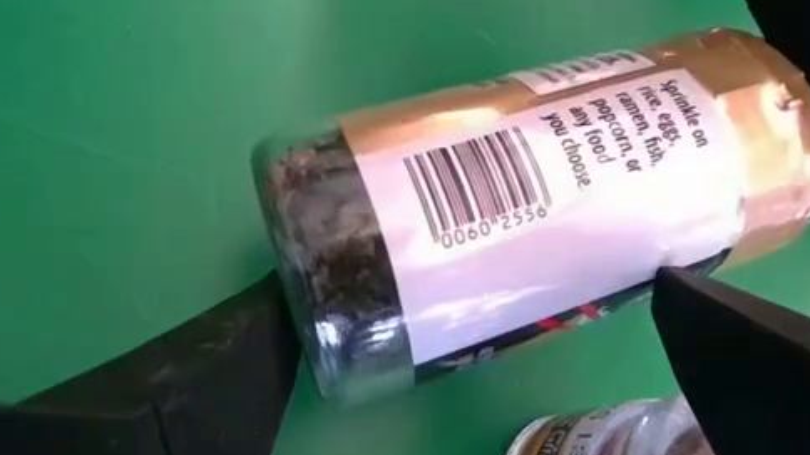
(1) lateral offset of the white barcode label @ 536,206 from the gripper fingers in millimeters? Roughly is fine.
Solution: right: 8 millimetres
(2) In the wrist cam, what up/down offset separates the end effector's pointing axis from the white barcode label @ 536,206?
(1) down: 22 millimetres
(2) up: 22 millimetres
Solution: 2
